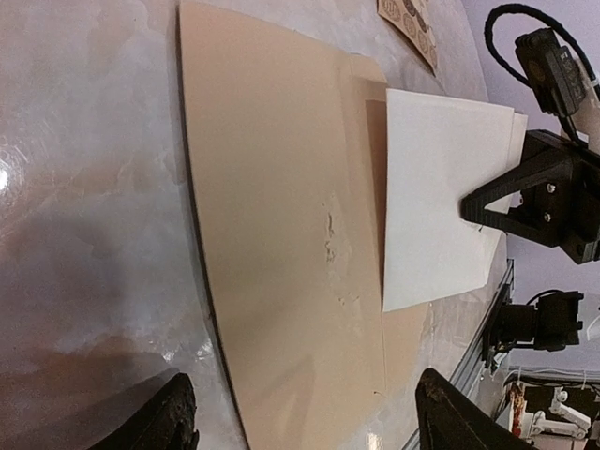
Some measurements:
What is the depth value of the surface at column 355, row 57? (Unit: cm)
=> 18.3 cm.
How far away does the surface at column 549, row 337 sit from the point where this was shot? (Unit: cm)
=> 38.0 cm.
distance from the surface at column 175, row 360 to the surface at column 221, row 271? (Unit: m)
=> 0.035 m.
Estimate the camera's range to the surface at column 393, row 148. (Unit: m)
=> 0.178 m.
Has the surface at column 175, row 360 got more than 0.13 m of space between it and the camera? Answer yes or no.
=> No.
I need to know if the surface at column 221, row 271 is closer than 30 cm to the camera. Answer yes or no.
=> Yes.
